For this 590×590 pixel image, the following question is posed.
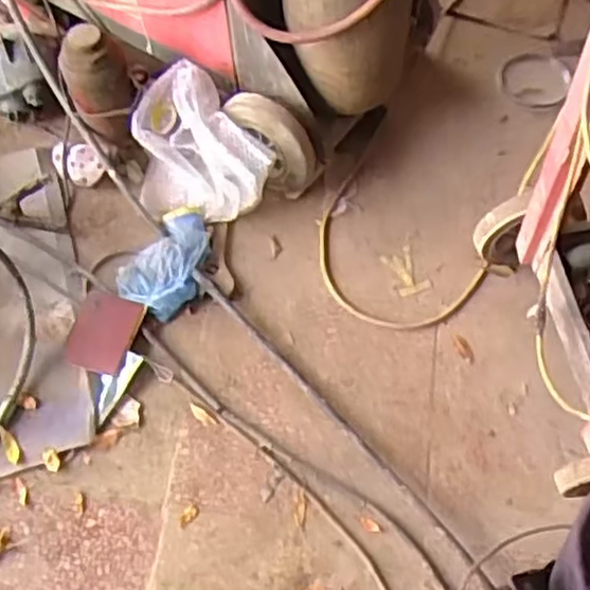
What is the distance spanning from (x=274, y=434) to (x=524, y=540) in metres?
0.416

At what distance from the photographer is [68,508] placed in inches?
46.29

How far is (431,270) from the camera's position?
137.7 cm

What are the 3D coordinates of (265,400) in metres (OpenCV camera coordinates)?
(-0.049, 0.175, 1.252)

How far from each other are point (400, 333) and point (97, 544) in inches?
23.65

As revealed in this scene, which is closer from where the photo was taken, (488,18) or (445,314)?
(445,314)

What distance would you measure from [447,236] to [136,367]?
0.609m

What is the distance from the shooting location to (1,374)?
1.325 m

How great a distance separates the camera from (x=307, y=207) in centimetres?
145.9

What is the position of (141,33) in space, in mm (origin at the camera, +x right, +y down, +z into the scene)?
(-299, -507, 1539)

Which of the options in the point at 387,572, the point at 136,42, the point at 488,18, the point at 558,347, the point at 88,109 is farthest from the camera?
the point at 488,18

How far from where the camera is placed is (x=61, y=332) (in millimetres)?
1356

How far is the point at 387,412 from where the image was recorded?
122.5 cm

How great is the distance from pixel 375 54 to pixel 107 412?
76.8 centimetres

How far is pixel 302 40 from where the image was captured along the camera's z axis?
125.5 cm

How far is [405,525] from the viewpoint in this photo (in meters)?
1.135

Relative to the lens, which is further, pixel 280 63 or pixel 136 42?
pixel 136 42

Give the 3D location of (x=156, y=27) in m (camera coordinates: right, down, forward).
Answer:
(-0.259, -0.498, 1.477)

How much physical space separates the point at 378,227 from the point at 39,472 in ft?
2.373

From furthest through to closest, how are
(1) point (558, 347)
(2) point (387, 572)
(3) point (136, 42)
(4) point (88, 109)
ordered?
1. (3) point (136, 42)
2. (4) point (88, 109)
3. (1) point (558, 347)
4. (2) point (387, 572)

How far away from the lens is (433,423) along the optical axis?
1228mm

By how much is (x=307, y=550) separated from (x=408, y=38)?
3.215 ft

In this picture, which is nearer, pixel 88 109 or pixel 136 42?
pixel 88 109
